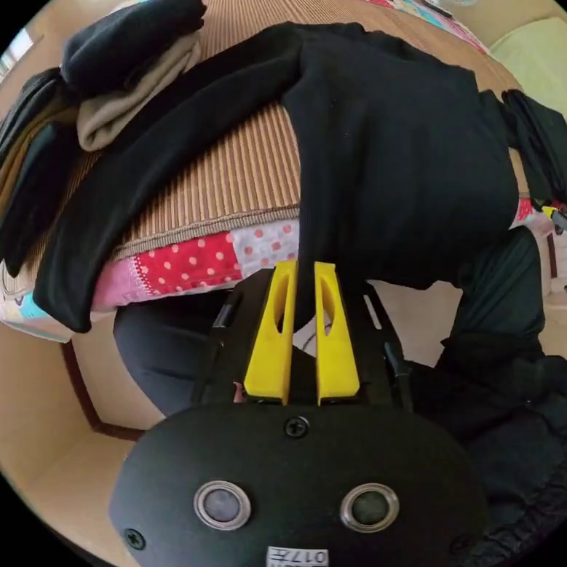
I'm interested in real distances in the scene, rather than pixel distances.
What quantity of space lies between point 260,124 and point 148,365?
33.4 cm

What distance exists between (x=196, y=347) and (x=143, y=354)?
0.081 metres

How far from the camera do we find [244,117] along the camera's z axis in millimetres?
195

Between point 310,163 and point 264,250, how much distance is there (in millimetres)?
102

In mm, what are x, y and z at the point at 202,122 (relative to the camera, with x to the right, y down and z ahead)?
(-95, -174, 176)

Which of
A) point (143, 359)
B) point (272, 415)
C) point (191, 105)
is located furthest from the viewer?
point (143, 359)

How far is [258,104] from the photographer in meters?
0.190

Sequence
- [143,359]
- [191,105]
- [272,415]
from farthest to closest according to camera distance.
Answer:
[143,359] > [191,105] > [272,415]

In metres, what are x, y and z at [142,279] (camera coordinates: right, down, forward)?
(-0.170, -0.002, 0.216)

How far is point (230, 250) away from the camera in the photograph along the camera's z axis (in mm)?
214

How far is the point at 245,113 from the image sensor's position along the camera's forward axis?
19.1 cm

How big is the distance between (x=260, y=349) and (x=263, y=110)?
27.2cm

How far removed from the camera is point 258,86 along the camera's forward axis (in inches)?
6.78

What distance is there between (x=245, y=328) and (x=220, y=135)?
8.90 inches

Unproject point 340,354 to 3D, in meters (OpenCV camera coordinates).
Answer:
(0.021, 0.027, 0.073)

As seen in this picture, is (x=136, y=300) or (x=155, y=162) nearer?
(x=155, y=162)

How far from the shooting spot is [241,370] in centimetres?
7.0

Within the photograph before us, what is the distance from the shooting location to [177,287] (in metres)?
0.230

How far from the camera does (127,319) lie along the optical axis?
25.1 cm

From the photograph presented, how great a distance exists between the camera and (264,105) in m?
0.197

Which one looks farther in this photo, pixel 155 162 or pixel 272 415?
pixel 155 162

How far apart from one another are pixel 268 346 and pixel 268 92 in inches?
10.80

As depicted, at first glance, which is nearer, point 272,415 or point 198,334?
point 272,415
